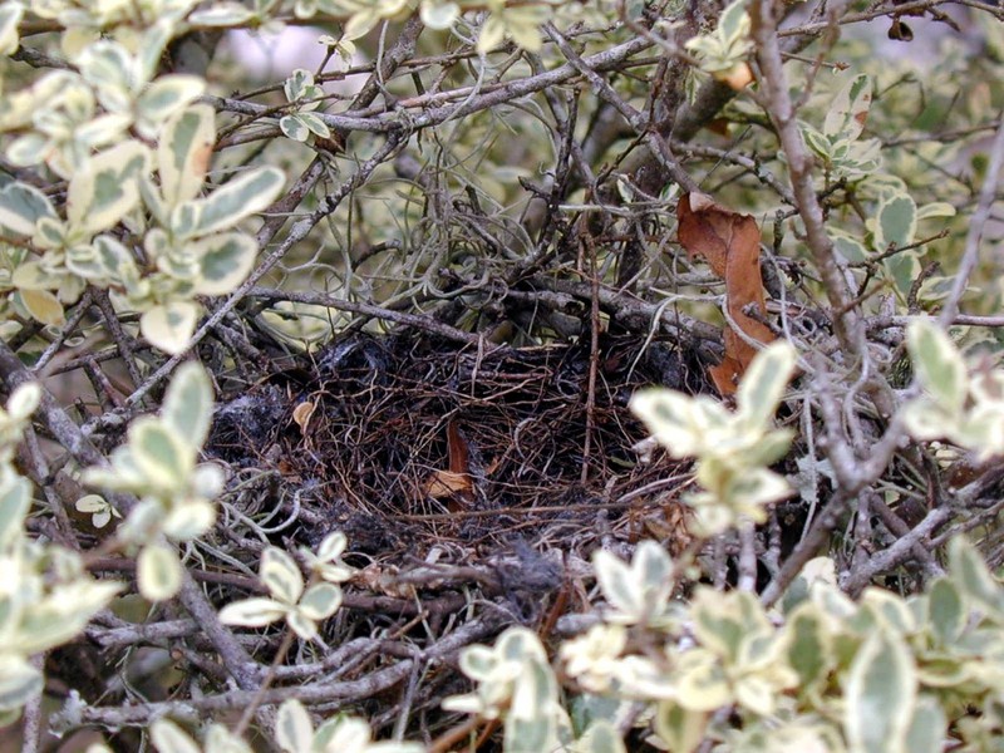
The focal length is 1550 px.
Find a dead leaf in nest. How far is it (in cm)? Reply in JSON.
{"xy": [734, 269], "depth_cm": 40.2}
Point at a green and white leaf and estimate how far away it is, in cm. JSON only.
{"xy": [236, 200], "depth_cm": 30.5}
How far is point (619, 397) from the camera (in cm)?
43.9
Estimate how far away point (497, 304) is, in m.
0.44
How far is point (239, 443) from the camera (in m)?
0.42
